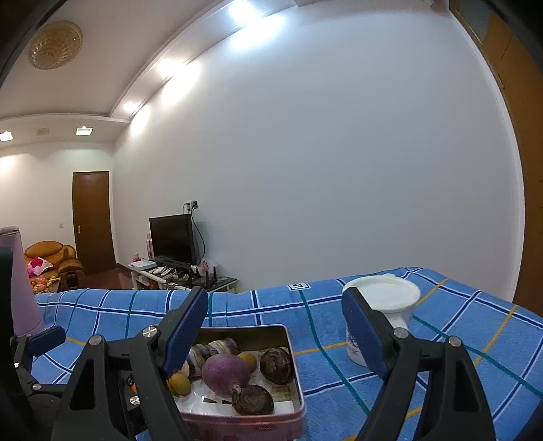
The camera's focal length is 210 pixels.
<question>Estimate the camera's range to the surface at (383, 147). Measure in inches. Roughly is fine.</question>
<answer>38 inches</answer>
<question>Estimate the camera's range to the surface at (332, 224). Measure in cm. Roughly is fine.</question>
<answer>119 centimetres</answer>
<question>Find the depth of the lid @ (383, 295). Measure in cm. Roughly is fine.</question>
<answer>24 centimetres</answer>
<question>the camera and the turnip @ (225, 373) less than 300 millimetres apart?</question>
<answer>yes</answer>
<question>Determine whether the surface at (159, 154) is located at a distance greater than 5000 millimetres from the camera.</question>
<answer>no</answer>
